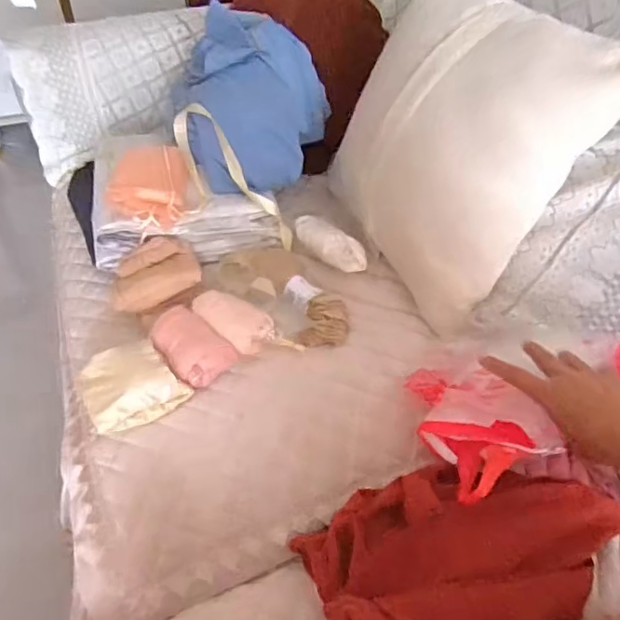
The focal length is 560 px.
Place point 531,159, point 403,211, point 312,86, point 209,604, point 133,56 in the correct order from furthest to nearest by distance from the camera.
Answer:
point 133,56 > point 312,86 > point 403,211 > point 531,159 > point 209,604

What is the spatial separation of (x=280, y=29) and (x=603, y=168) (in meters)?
0.549

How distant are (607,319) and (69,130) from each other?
1.002m

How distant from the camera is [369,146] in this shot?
0.777m

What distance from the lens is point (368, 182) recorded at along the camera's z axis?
776mm

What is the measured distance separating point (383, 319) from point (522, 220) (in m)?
0.226

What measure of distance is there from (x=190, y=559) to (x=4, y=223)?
208.9 centimetres

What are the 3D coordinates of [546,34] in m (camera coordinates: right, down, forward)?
(0.251, -0.291, 0.589)

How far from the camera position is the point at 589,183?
687 mm

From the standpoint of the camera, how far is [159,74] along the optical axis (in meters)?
1.103

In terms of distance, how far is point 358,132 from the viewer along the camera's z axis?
2.644 feet

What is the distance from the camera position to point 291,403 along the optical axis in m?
0.655

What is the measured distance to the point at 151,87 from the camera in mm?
1108

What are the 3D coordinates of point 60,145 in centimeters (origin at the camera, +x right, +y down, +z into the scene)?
(-49.4, -32.5, 109.8)

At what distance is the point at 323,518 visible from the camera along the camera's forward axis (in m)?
0.600

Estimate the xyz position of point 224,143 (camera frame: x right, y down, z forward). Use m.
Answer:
(-0.129, -0.251, 0.840)

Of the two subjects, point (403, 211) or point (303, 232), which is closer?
point (403, 211)

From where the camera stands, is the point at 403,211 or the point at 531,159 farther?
the point at 403,211

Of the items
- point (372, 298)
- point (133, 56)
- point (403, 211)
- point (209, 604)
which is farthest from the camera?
point (133, 56)

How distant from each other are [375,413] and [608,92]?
0.428 m

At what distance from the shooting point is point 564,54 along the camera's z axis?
0.574 metres

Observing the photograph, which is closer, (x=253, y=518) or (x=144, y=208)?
(x=253, y=518)

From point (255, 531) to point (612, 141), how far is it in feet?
2.036
